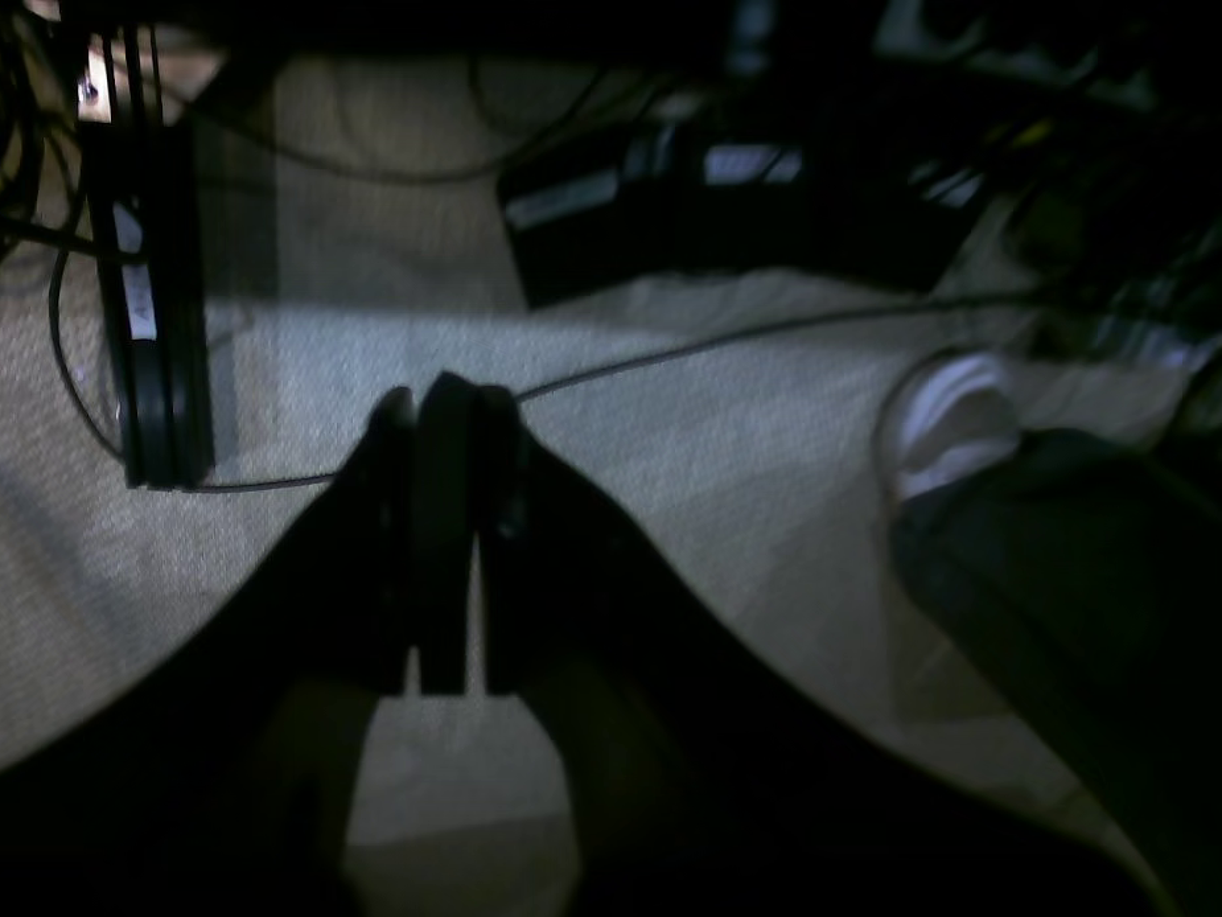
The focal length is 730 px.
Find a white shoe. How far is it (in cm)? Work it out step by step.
Location: (950, 422)
Edges: (913, 366), (967, 475)
Size in pixels = √((967 − 913)² + (475 − 366)²) = 122 px
True size ≈ 10.7 cm
Depth = focal length × true size ÷ size in pixels = 730 × 10.7 ÷ 122 = 64.0 cm
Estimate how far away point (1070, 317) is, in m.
0.608
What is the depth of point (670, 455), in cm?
65.0
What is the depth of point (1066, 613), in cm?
53.1
